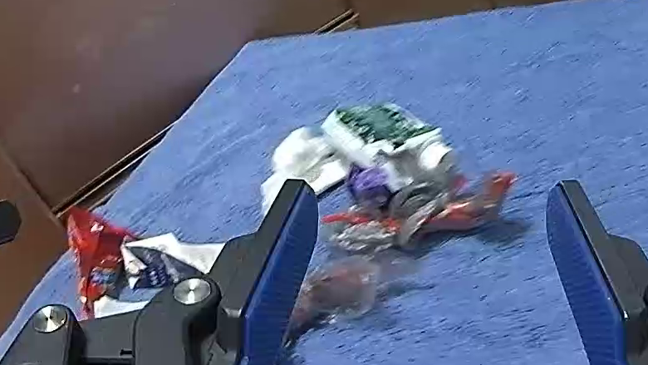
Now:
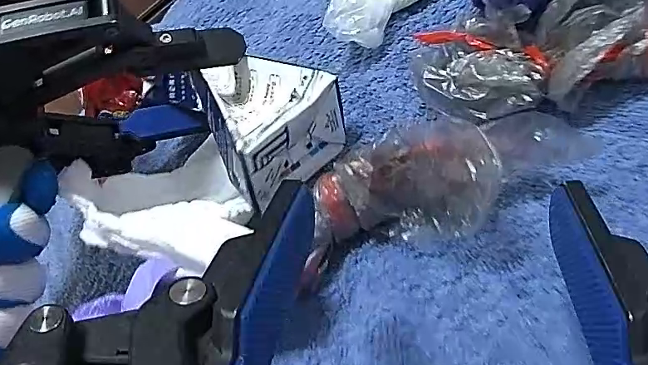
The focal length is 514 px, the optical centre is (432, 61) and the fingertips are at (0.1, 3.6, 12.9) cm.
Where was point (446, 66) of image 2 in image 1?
[341, 233]
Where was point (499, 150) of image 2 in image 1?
[376, 270]
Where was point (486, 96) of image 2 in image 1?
[365, 247]
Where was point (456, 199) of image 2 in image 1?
[358, 296]
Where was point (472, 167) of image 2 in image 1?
[365, 278]
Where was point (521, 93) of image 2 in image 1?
[384, 243]
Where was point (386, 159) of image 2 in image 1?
[318, 281]
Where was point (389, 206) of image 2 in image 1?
[321, 306]
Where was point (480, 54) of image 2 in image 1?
[359, 225]
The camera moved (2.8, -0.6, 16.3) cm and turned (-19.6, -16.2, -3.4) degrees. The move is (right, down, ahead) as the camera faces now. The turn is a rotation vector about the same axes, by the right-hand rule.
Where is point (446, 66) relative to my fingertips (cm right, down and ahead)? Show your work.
Same point in image 1: (341, 233)
Lens distortion: too large to triangulate
Depth by eye ≈ 19.6 cm
Right of the camera = (x − centre x) × depth ÷ focal length = (446 − 432) × 19.6 ÷ 514 = 0.5 cm
Down from the camera = (y − centre y) × depth ÷ focal length = (66 − 61) × 19.6 ÷ 514 = 0.2 cm
Offset = (right, down, depth) − fingertips = (0.5, 0.2, 19.6) − (0.1, 3.6, 12.9) = (0.4, -3.4, 6.7) cm
Between the fingers? no
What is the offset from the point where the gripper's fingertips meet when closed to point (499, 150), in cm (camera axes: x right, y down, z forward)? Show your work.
Same point in image 1: (376, 270)
Lens distortion: too large to triangulate
Depth by eye ≈ 14.0 cm
Right of the camera = (x − centre x) × depth ÷ focal length = (499 − 432) × 14.0 ÷ 514 = 1.8 cm
Down from the camera = (y − centre y) × depth ÷ focal length = (150 − 61) × 14.0 ÷ 514 = 2.4 cm
Offset = (right, down, depth) − fingertips = (1.8, 2.4, 14.0) − (0.1, 3.6, 12.9) = (1.7, -1.2, 1.1) cm
Between the fingers? maybe
